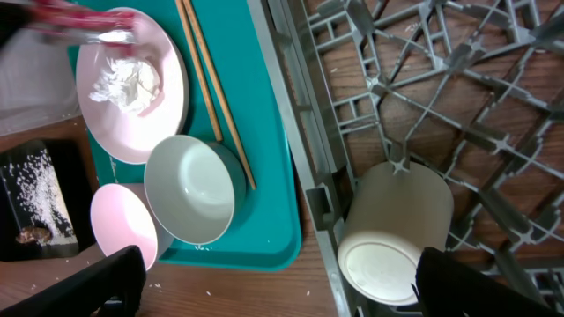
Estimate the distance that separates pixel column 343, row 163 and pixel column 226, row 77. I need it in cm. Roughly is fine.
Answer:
16 centimeters.
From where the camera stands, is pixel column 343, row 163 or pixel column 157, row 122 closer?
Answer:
Pixel column 343, row 163.
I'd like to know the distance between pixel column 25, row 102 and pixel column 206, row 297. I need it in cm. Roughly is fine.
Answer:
33 centimeters.
